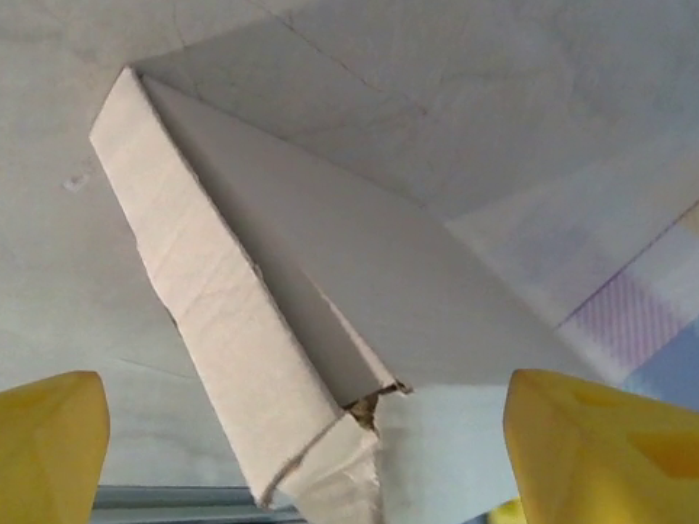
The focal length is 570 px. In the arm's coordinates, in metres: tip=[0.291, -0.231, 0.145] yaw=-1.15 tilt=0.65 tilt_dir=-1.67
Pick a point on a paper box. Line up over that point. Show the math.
Paper box: pixel (356, 346)
Spot straight below the gripper: (70, 62)
Gap right in the image ≈ 0.016 m
Gap up in the image ≈ -0.007 m
Image right, in the arm's axes = (cos(yaw), sin(yaw)) = (cos(-1.15), sin(-1.15)) = (0.408, -0.913)
Image up, in the arm's axes = (-sin(yaw), cos(yaw)) = (0.913, 0.408)
Move = gap right · image right + gap up · image up = 0.016 · (0.408, -0.913) + (-0.007) · (0.913, 0.408) = (0.000, -0.017) m
New position = tip + move = (0.291, -0.231) + (0.000, -0.017) = (0.291, -0.248) m
Distance to move = √(0.000² + (-0.017)²) = 0.017 m
Lined up before the move (within 0.02 m)? 0.017 < 0.02, so yes
